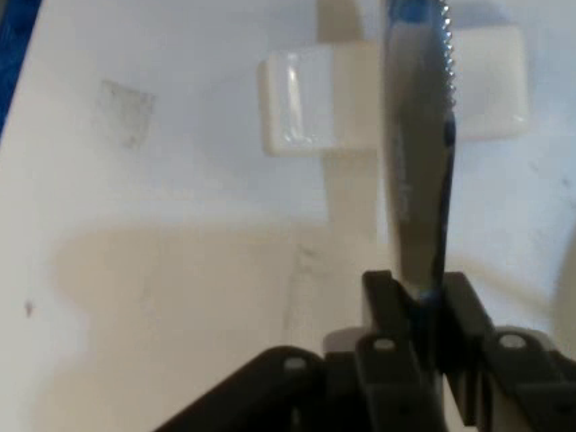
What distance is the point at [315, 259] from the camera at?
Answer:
Approx. 25 centimetres.
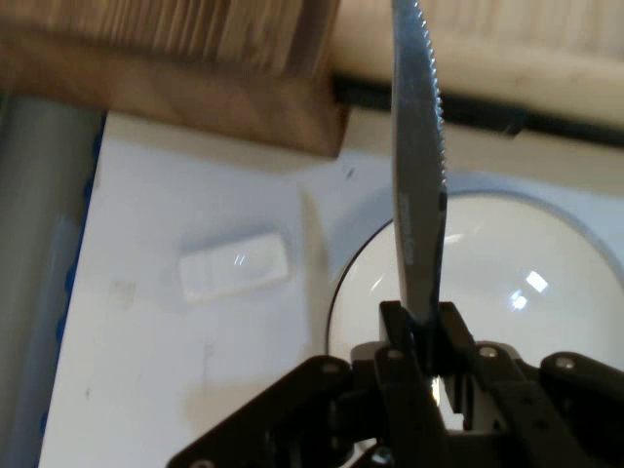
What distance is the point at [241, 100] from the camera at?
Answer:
Approx. 33 centimetres.
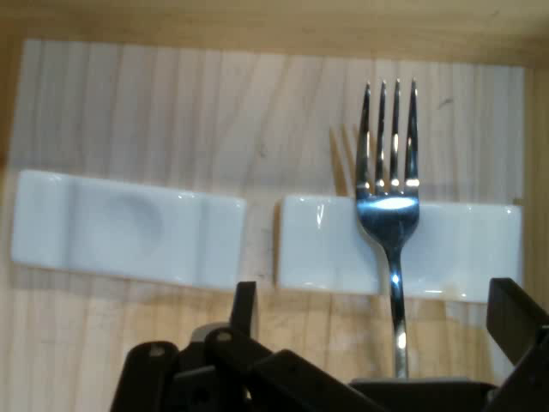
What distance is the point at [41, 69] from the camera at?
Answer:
Approx. 26 centimetres.
